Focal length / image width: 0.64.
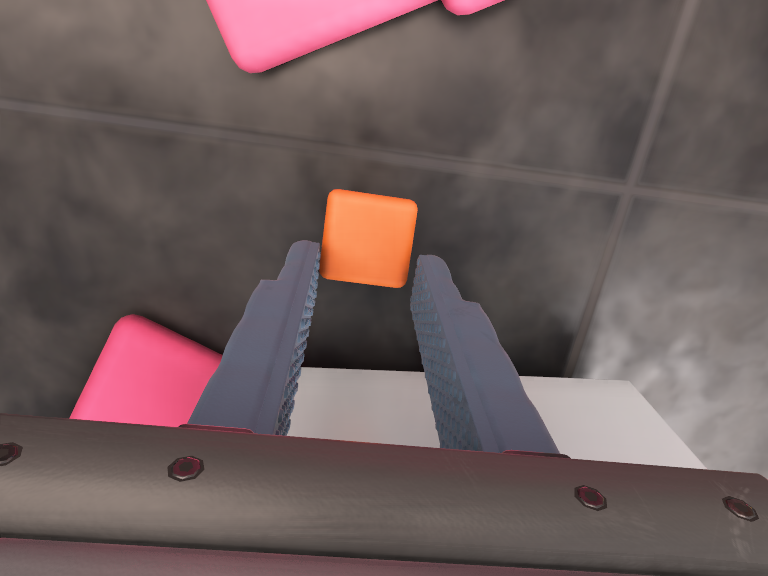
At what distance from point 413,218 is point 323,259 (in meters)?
0.04

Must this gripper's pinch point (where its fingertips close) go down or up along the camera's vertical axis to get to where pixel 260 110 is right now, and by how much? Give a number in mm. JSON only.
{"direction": "up", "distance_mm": 81}

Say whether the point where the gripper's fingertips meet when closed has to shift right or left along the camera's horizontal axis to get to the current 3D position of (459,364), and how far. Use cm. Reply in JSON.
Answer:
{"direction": "right", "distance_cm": 2.7}

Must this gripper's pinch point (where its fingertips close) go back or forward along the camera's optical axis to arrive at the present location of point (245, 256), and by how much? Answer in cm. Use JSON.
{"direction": "forward", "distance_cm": 6.1}

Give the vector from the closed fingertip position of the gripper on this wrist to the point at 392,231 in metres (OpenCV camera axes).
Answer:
(0.011, -0.018, -0.002)

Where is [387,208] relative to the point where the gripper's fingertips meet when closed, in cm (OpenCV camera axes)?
(0.9, -2.7, -0.4)

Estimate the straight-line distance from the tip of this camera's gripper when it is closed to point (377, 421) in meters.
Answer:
0.07

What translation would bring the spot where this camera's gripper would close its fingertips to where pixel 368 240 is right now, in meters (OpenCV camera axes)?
(0.001, -0.014, -0.002)

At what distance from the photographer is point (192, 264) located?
270mm

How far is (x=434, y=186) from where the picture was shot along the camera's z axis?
25.9 centimetres

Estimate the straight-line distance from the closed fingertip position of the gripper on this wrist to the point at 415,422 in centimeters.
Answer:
7.7

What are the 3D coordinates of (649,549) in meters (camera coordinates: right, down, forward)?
(0.036, 0.035, 0.066)

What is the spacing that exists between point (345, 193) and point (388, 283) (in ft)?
0.14

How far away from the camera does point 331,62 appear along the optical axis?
0.767 feet

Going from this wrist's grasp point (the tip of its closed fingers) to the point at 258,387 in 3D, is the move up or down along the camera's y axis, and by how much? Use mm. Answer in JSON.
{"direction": "down", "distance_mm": 26}

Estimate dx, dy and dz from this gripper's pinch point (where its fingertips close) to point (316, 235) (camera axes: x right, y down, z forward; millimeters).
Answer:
(-29, -23, 58)

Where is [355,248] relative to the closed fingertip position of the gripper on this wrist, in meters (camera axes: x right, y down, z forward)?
(-0.004, -0.011, -0.002)

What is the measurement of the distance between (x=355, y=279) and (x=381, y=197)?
3.6 centimetres

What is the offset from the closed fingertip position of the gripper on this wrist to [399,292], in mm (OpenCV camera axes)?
(16, 8, 74)

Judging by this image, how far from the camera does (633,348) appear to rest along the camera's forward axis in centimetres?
30.3
